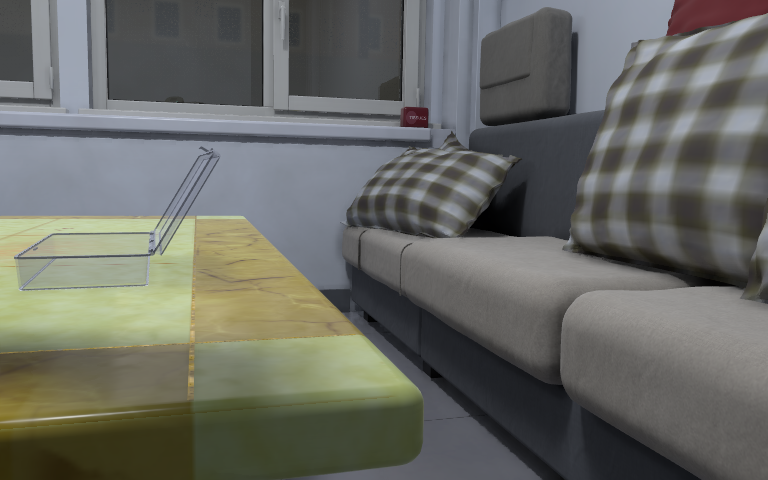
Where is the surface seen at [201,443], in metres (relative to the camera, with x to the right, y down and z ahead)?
(-0.083, 0.092, 0.291)

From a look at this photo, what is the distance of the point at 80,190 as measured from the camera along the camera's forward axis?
2.27 m

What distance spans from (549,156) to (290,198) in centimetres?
104.3

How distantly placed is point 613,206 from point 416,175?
89.6cm

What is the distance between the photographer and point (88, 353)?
372mm

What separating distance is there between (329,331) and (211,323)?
86mm

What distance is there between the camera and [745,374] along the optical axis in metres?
0.66

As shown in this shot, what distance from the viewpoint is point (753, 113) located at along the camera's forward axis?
978 millimetres

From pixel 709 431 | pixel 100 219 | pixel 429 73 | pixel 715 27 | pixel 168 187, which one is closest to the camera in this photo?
pixel 709 431

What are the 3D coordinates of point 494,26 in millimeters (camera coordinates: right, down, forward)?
(445, -859, 2582)

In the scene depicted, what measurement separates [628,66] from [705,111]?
0.39 meters

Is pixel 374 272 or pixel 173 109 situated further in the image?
pixel 173 109

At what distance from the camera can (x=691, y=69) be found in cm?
113.3

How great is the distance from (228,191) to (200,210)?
125mm

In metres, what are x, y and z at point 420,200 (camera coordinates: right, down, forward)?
(0.111, -0.120, 1.946)

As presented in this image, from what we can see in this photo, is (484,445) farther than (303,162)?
No

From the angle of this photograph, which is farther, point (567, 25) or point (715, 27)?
point (567, 25)

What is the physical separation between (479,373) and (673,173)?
58.8 centimetres

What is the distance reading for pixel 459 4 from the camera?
2.59 metres

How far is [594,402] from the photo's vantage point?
0.89 m

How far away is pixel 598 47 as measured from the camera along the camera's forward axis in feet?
6.45

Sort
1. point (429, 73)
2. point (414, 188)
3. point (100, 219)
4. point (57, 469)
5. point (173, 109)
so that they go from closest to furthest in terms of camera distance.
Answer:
1. point (57, 469)
2. point (100, 219)
3. point (414, 188)
4. point (173, 109)
5. point (429, 73)

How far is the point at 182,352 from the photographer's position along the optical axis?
378 mm
